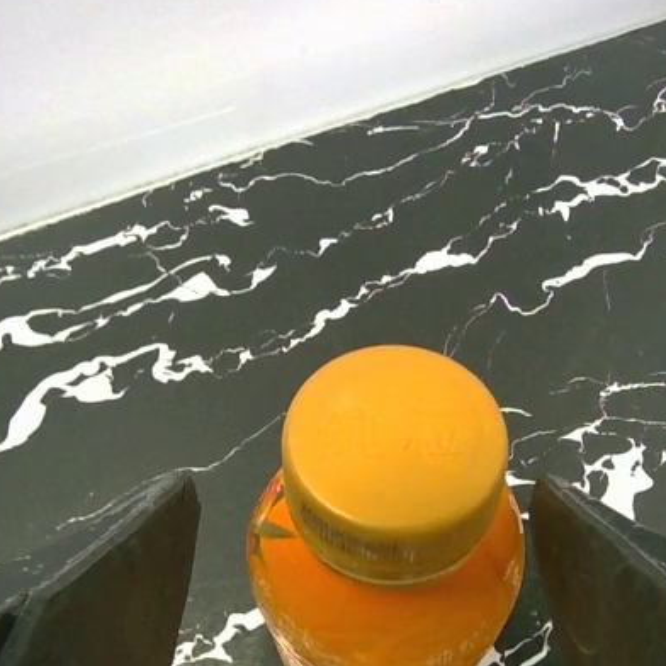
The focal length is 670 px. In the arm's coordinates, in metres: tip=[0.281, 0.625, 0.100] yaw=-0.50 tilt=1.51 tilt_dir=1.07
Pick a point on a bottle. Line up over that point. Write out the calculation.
Bottle: pixel (386, 542)
Going straight down, the gripper lands at: (357, 491)
Offset right in the picture ~ 0.005 m
Offset up in the picture ~ -0.028 m
Picture right, in the arm's axes = (cos(yaw), sin(yaw)) = (cos(-0.50), sin(-0.50)) = (0.878, -0.479)
Picture up, in the arm's axes = (-sin(yaw), cos(yaw)) = (0.479, 0.878)
Move = offset right * picture right + offset up * picture up = 0.005 * (0.878, -0.479) + (-0.028) * (0.479, 0.878) = (-0.009, -0.027) m
Target = tip + move = (0.281, 0.625) + (-0.009, -0.027) = (0.272, 0.598) m
Distance to move = sqrt((-0.009)**2 + (-0.027)**2) = 0.028 m
Lined up to begin with (within 0.02 m)? 0.028 >= 0.02, so no
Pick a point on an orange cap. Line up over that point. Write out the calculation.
Orange cap: pixel (395, 432)
Going straight down, the gripper lands at: (357, 491)
Offset right in the picture ~ 0.007 m
Offset up in the picture ~ -0.010 m, after correcting for the viewing angle (in raw pixels, the point is above the landing spot)
Picture right, in the arm's axes = (cos(yaw), sin(yaw)) = (cos(-0.50), sin(-0.50)) = (0.878, -0.479)
Picture up, in the arm's axes = (-sin(yaw), cos(yaw)) = (0.479, 0.878)
Move = offset right * picture right + offset up * picture up = 0.007 * (0.878, -0.479) + (-0.010) * (0.479, 0.878) = (0.001, -0.012) m
Target = tip + move = (0.281, 0.625) + (0.001, -0.012) = (0.282, 0.613) m
Distance to move = sqrt(0.001**2 + (-0.012)**2) = 0.012 m
Lined up to begin with (within 0.02 m)? 0.012 < 0.02, so yes
